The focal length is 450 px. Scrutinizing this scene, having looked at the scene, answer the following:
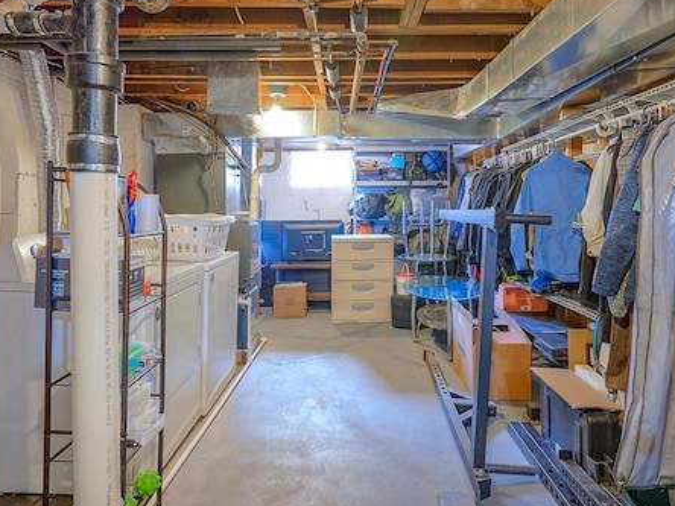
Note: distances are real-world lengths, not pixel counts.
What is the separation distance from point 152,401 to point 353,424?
1.23m

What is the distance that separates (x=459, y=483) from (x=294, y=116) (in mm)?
3172

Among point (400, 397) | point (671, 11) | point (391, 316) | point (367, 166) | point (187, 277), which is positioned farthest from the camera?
point (367, 166)

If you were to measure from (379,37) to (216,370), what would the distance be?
233 centimetres

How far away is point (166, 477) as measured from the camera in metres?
2.23

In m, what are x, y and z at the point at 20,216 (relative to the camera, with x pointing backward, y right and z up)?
(-2.74, -1.91, 0.23)

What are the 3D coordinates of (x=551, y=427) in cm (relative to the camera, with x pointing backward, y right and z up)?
(-240, 114, -92)

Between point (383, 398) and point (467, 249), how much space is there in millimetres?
1706

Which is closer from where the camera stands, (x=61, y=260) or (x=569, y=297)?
(x=61, y=260)

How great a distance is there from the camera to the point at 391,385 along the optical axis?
337 centimetres

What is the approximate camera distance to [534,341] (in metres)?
3.06

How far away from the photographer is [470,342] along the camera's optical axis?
3.20 m

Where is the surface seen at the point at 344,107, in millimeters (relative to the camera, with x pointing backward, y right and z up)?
(-3973, 65, 1327)

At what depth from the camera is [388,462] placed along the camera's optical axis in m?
2.38

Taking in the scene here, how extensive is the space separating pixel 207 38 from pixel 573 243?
2.38 meters

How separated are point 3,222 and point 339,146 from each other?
438cm

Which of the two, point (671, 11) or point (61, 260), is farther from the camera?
point (61, 260)

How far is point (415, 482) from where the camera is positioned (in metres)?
2.22

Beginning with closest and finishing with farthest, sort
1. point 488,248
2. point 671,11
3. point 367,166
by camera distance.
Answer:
point 671,11, point 488,248, point 367,166

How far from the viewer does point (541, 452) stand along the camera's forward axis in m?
2.24

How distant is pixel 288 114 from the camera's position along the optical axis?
4.09 meters

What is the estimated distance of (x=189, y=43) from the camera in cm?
227

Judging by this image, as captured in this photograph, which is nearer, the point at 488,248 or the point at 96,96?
the point at 96,96
